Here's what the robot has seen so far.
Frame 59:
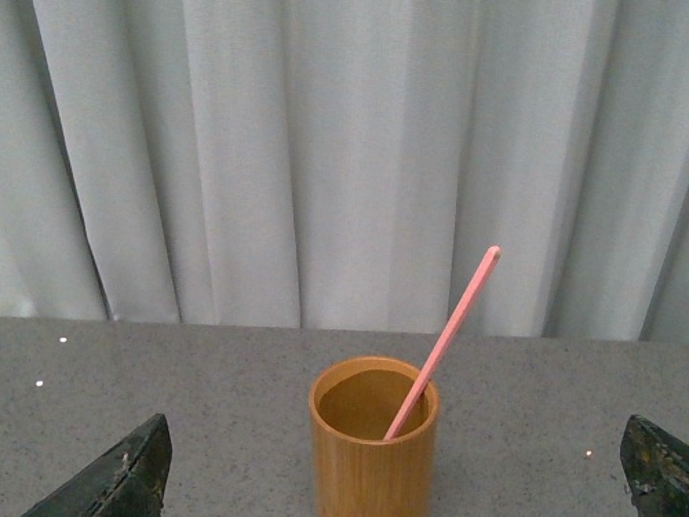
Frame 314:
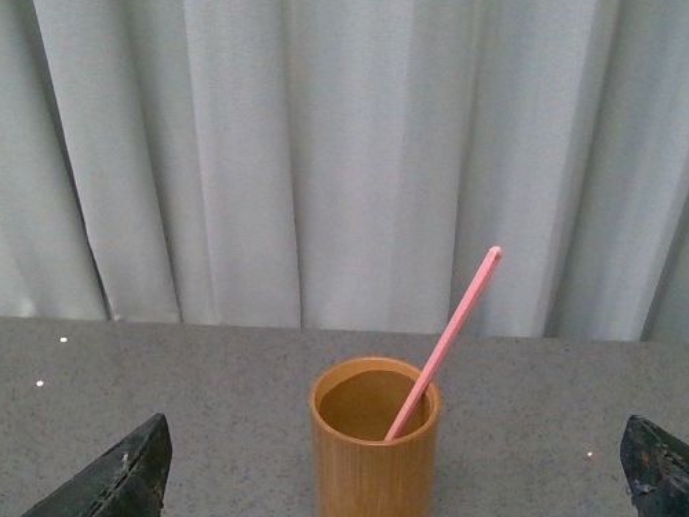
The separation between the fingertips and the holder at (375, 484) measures 24.3 centimetres.
